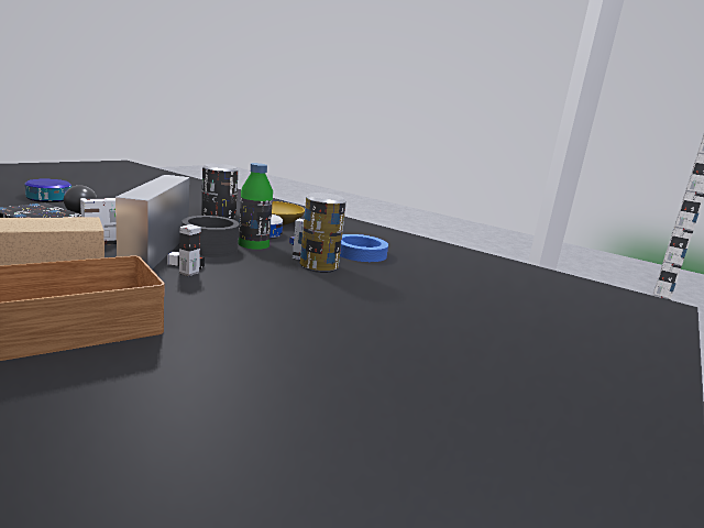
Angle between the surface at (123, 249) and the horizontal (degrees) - 90°
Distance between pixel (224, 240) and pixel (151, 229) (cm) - 13.9 centimeters
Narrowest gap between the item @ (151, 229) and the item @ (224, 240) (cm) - 0.9 centimeters
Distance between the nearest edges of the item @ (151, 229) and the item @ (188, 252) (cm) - 4.1 centimeters
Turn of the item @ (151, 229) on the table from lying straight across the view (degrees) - 88°
